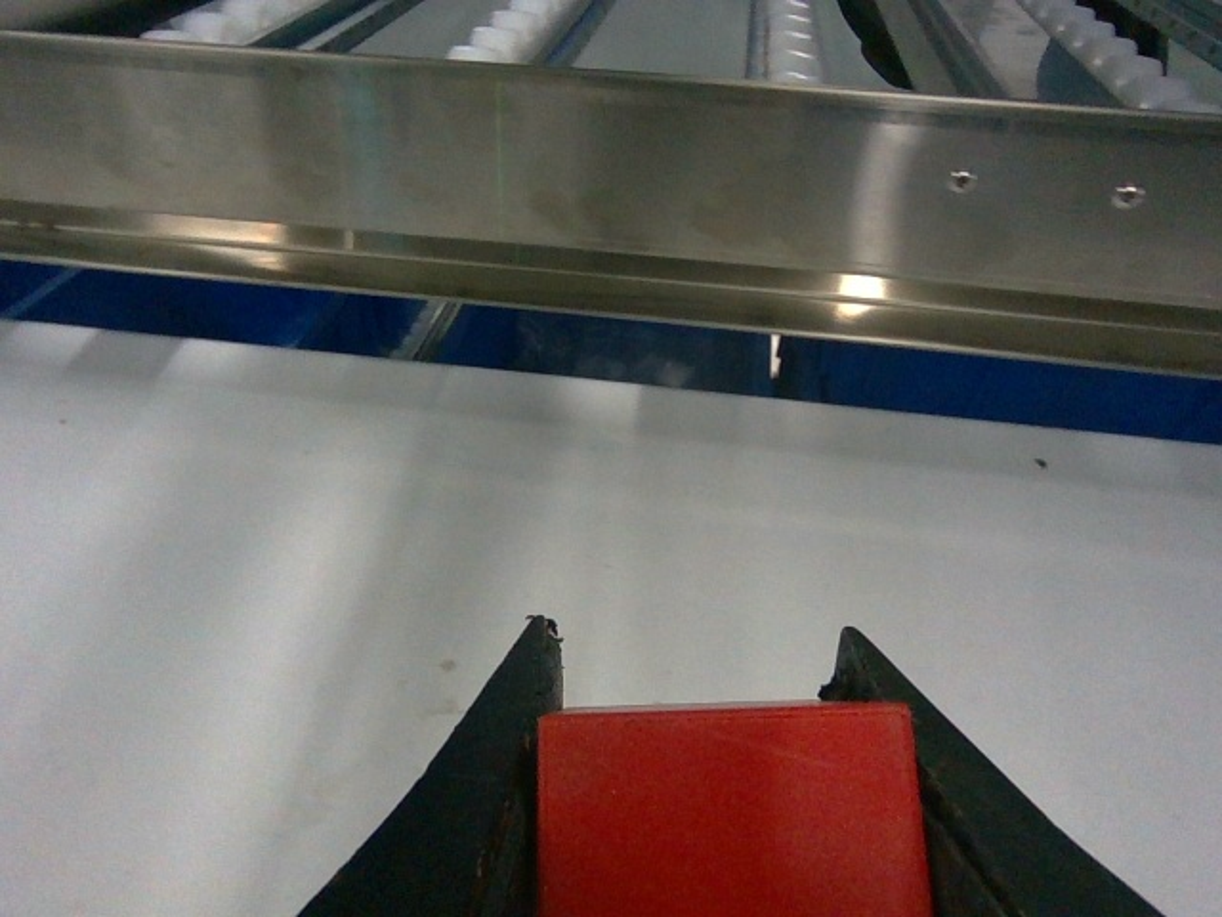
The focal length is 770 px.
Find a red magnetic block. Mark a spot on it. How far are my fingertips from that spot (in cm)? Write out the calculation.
Where the fingertips would meet: at (693, 648), depth ≈ 10.1 cm
Red magnetic block: at (680, 810), depth ≈ 6.6 cm
Forward = object depth - fingertip depth = 6.6 - 10.1 = -3.5 cm
Right of the fingertips ≈ -0.4 cm
Down from the fingertips ≈ 0.6 cm
Total distance = √(forward² + right² + down²) = √((-3.5)² + (-0.4)² + 0.6²) = 3.6 cm
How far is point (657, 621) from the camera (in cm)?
33.7
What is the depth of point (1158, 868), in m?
0.278
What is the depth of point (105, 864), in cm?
27.5
